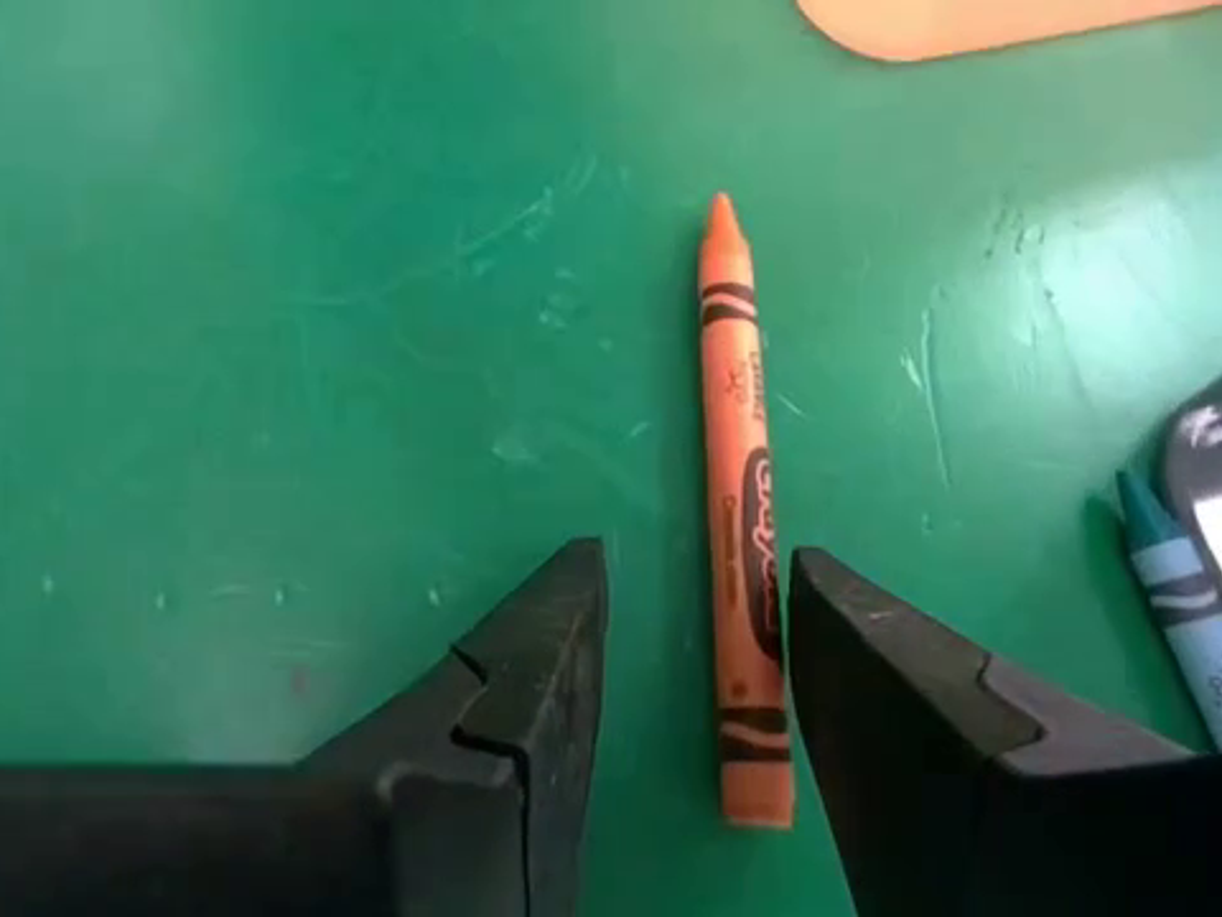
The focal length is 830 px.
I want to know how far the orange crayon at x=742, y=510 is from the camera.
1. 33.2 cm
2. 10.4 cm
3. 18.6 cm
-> 2
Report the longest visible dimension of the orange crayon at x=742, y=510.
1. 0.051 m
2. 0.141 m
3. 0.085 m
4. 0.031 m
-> 3
